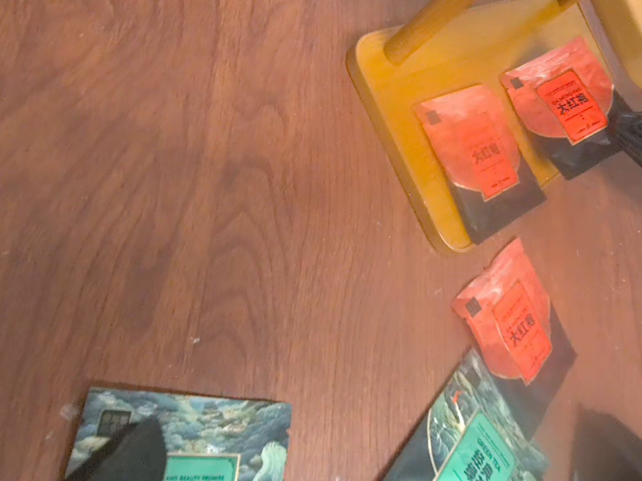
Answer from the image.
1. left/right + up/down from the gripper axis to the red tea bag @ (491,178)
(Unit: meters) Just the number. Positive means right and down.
[0.077, 0.042]
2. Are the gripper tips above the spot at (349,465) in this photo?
yes
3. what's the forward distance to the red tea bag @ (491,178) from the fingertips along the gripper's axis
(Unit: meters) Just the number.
0.197
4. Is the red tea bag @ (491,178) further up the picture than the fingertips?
yes
